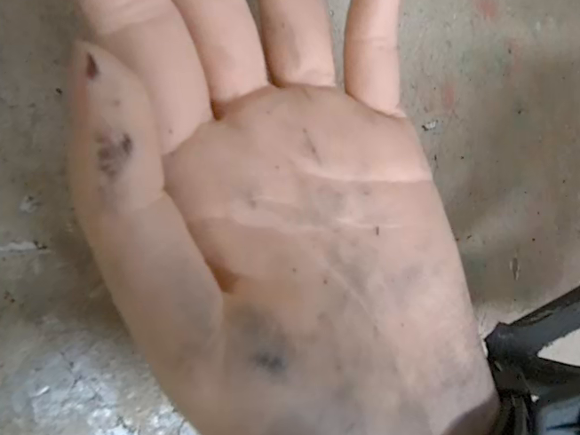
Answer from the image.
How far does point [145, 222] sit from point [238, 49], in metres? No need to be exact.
0.05 metres

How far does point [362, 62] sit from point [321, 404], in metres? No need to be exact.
0.08 metres

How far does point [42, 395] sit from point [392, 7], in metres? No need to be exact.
0.12 metres

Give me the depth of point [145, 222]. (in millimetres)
114 millimetres

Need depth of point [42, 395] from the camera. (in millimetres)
146 millimetres

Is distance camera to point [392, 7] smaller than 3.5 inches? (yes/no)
no

